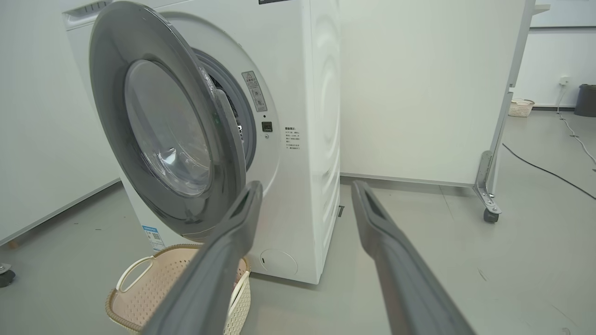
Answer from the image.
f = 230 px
1. Please determine how far apart the spot at pixel 100,205 and the spot at pixel 267,252 are. In cm, please. A rough figure will do.
110 centimetres.
2. Which of the spot at pixel 100,205 and the spot at pixel 267,252 is the camera farther from?
The spot at pixel 100,205.
3. What's the z-distance of the spot at pixel 501,291 from the camera in cm? A rough figure will do.
55 centimetres.
4. Please report the distance between the lens and the spot at pixel 332,150. In cm, please. A rough figure will do.
67 centimetres.
5. Of the spot at pixel 479,84 and the spot at pixel 236,181, which has the smaller depth?
The spot at pixel 236,181.
6. What's the camera's distance to the spot at pixel 254,47 in cm? A rough figure will do.
38 centimetres.
